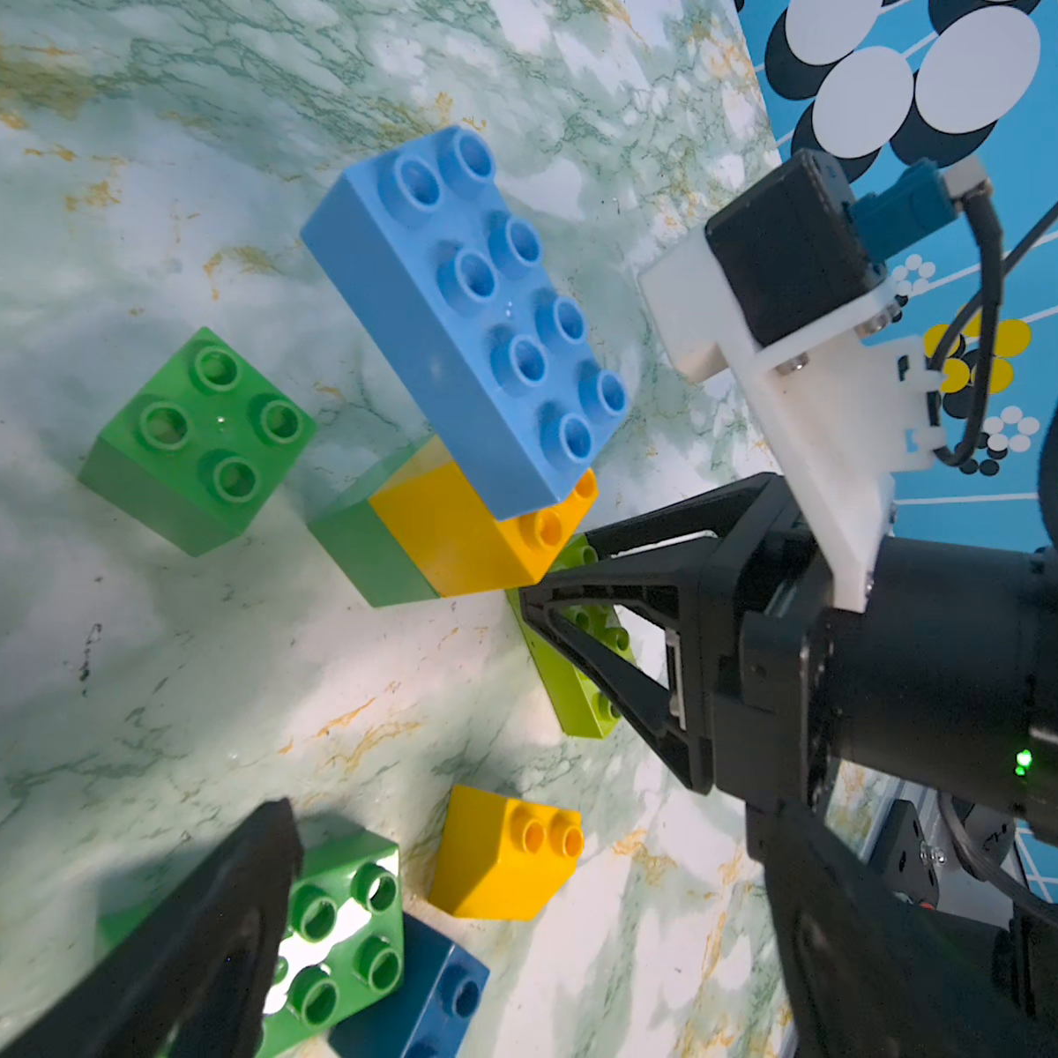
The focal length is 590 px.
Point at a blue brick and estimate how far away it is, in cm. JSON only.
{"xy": [417, 240], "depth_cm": 9.9}
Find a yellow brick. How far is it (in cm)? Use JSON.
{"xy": [511, 846], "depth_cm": 16.9}
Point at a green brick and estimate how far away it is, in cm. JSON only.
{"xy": [188, 460], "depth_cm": 12.2}
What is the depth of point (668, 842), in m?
0.254
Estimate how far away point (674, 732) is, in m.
0.161
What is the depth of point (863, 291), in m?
0.122
